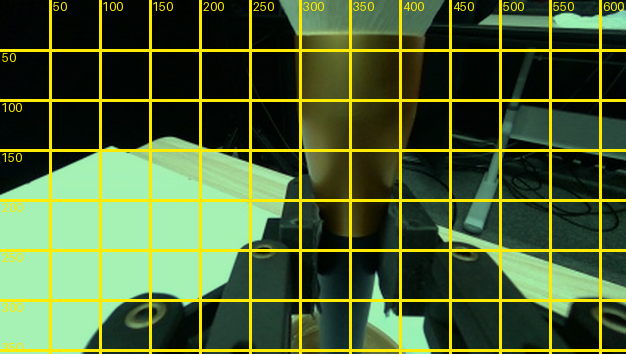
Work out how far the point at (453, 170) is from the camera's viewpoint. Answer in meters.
About 1.69 metres
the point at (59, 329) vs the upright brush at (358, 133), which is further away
The point at (59, 329)
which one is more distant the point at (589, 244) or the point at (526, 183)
The point at (526, 183)
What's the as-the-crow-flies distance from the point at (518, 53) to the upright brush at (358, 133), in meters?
About 1.66 metres
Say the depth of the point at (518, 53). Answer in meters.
About 1.37 metres
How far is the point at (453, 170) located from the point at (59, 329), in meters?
About 1.72 metres
